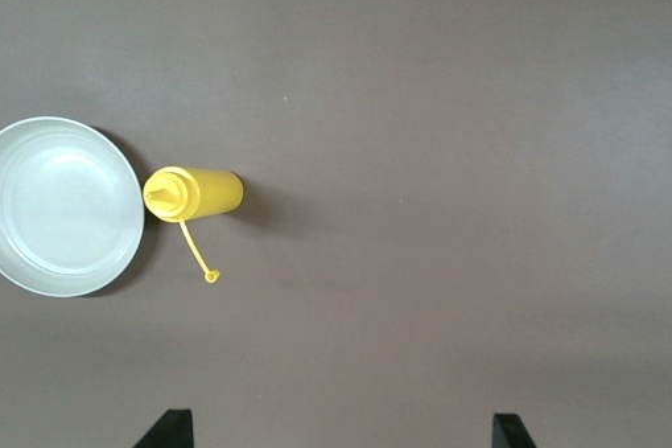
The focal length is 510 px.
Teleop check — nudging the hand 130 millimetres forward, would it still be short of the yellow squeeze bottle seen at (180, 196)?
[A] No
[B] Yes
[B] Yes

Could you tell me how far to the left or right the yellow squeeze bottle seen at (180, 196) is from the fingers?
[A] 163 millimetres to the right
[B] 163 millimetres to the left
[B] 163 millimetres to the left

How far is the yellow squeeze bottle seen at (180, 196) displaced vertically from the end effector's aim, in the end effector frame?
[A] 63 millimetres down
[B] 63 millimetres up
[B] 63 millimetres up

